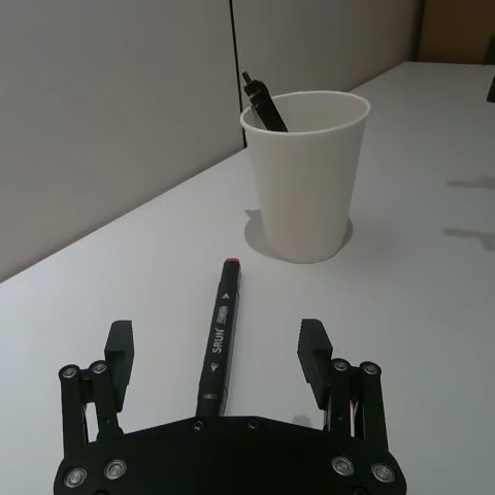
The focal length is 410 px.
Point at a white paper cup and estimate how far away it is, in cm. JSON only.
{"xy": [304, 165], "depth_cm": 26.7}
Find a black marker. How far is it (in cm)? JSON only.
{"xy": [213, 386], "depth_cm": 23.1}
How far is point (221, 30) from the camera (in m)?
0.45
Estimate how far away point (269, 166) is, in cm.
28.0
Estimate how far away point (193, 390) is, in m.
0.25
